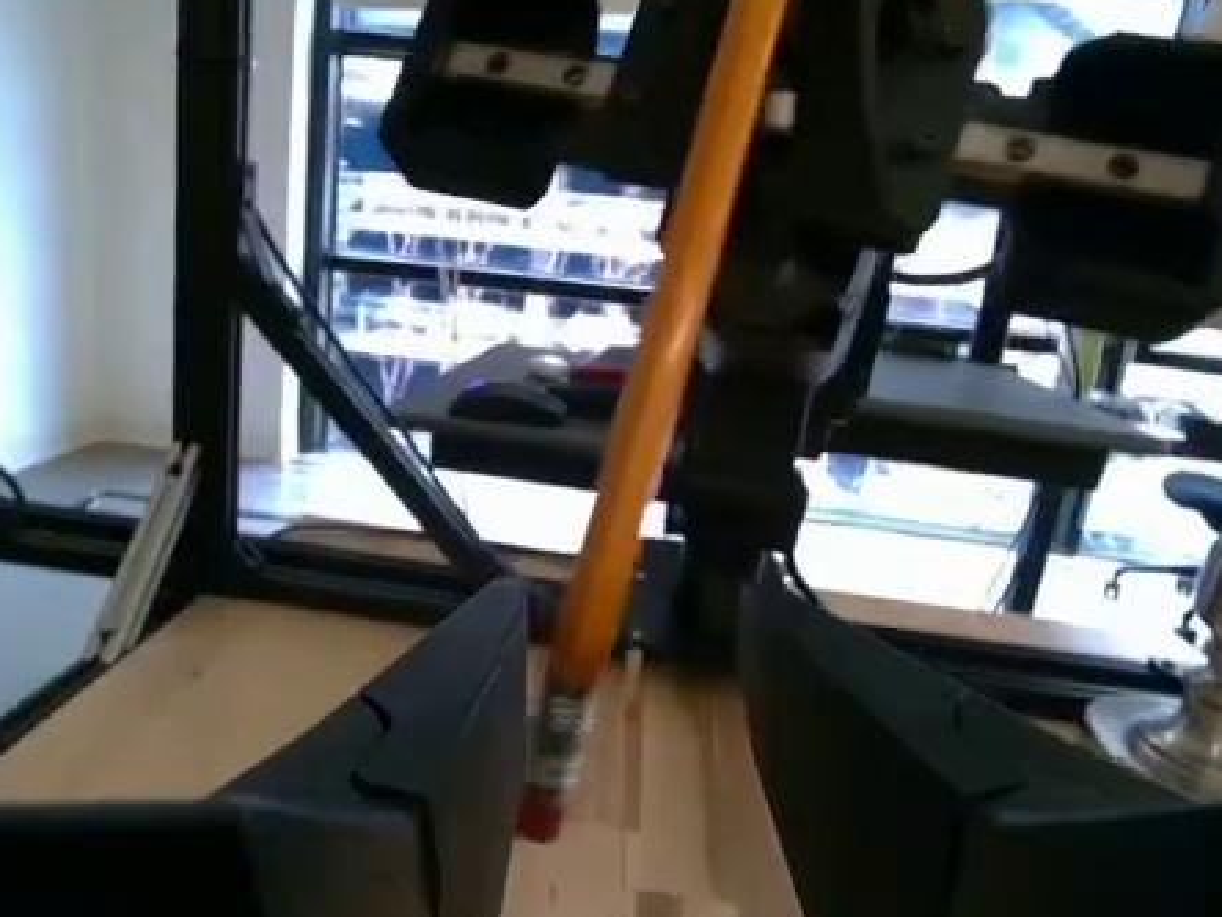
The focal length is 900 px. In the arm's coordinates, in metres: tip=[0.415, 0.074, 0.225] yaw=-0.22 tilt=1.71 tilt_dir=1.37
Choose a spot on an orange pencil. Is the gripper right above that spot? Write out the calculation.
Orange pencil: at (595, 598)
Going straight down, the gripper lands: below the picture
Offset right in the picture ≈ -0.007 m
Offset up in the picture ≈ -0.005 m (as if seen from straight overhead; perspective puts the point's pixel above the landing spot)
Picture right, in the arm's axes = (cos(yaw), sin(yaw)) = (cos(-0.22), sin(-0.22)) = (0.976, -0.218)
Picture up, in the arm's axes = (-sin(yaw), cos(yaw)) = (0.218, 0.976)
Move = offset right × picture right + offset up × picture up = -0.007 × (0.976, -0.218) + (-0.005) × (0.218, 0.976) = (-0.008, -0.003) m
New position = tip + move = (0.415, 0.074) + (-0.008, -0.003) = (0.407, 0.071) m
Distance to move = √((-0.008)² + (-0.003)²) = 0.009 m
Lined up (within 0.02 m)? 0.009 < 0.02, so yes
